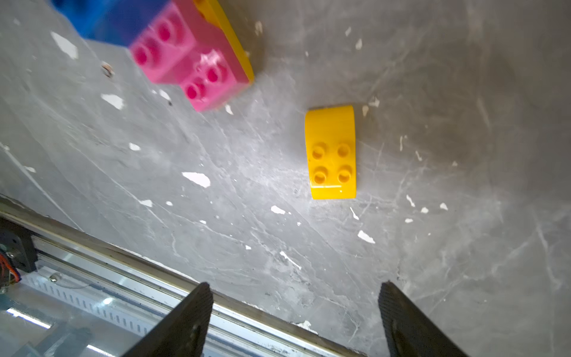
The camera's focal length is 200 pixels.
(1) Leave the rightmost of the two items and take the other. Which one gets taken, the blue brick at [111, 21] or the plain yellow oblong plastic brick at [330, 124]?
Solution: the blue brick
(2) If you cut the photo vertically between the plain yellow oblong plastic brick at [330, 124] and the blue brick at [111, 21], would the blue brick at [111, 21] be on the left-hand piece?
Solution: yes
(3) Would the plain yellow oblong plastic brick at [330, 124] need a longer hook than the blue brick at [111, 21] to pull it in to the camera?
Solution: yes
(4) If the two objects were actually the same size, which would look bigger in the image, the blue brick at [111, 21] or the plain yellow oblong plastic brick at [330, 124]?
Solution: the blue brick
